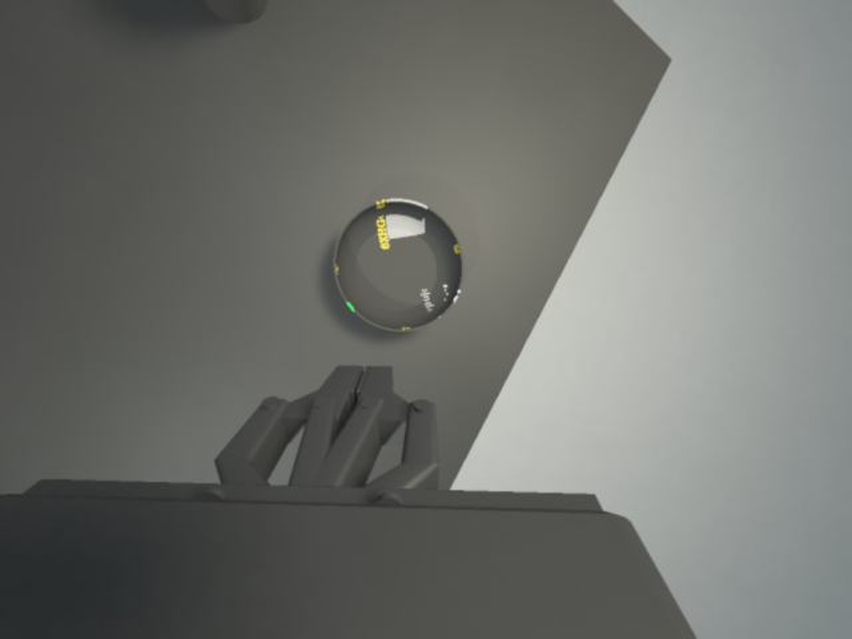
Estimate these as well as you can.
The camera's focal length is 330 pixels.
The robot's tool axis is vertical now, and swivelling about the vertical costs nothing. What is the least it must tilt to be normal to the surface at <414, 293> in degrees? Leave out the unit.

0

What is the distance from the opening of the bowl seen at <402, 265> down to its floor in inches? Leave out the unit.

1

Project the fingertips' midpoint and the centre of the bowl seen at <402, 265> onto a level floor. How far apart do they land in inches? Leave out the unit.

3

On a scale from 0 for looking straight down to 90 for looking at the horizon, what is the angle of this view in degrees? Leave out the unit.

14

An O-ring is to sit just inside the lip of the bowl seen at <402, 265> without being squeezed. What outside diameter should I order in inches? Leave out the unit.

4

